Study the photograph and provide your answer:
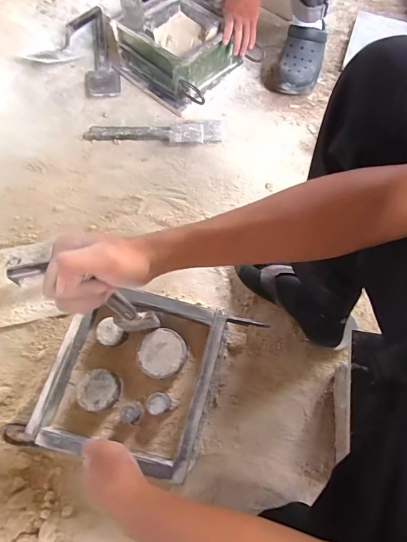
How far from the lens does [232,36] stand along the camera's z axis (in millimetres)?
821

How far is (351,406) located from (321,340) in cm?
15.0

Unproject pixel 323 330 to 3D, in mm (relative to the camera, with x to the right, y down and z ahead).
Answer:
(211, 100, 613)

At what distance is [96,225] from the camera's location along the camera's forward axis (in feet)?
2.638

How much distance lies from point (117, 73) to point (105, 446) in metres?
0.846

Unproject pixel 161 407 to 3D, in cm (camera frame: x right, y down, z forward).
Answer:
(-5.5, 19.8, 56.5)

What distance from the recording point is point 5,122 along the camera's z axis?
0.901 m

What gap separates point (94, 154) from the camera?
865 mm

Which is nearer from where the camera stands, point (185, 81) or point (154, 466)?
point (154, 466)

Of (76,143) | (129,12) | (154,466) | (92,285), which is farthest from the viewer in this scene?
(76,143)

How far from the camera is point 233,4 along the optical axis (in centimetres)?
78.8

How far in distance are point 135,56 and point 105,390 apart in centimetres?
74.5

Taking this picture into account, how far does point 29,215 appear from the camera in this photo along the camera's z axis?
816mm

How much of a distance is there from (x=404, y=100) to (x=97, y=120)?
74.0cm

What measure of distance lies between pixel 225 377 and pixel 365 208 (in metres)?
0.457

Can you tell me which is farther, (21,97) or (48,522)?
(21,97)

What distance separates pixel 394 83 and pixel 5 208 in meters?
0.787

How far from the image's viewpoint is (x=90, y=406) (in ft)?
1.874

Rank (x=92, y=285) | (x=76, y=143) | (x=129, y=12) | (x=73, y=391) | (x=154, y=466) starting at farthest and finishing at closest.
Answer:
(x=76, y=143) → (x=129, y=12) → (x=73, y=391) → (x=154, y=466) → (x=92, y=285)

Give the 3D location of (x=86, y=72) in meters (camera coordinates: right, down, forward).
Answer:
(-0.280, -0.496, 0.905)

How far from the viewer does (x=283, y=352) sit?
688 mm

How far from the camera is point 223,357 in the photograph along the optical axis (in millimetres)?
689

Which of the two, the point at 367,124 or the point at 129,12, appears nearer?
the point at 367,124
